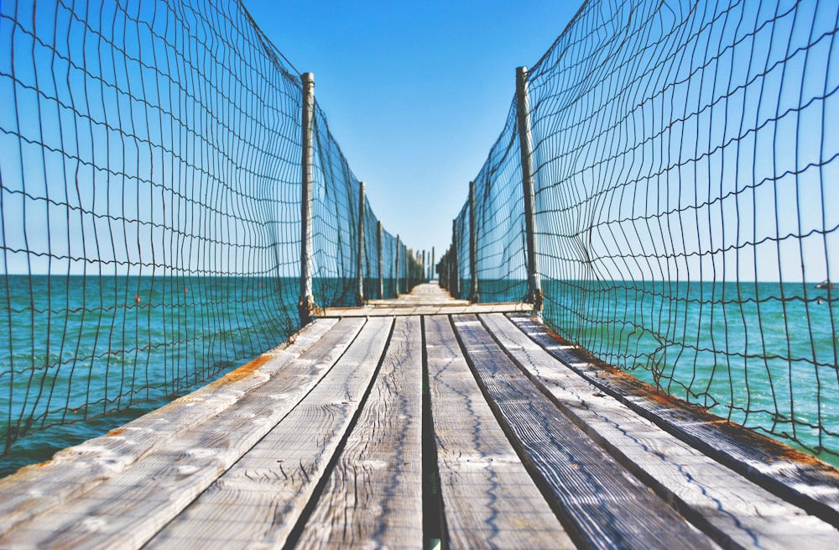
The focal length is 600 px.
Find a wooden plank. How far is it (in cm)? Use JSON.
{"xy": [424, 310], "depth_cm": 324.5}
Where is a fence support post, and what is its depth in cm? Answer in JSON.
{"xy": [528, 191], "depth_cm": 283.4}
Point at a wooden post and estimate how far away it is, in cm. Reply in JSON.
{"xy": [307, 198], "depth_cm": 289.0}
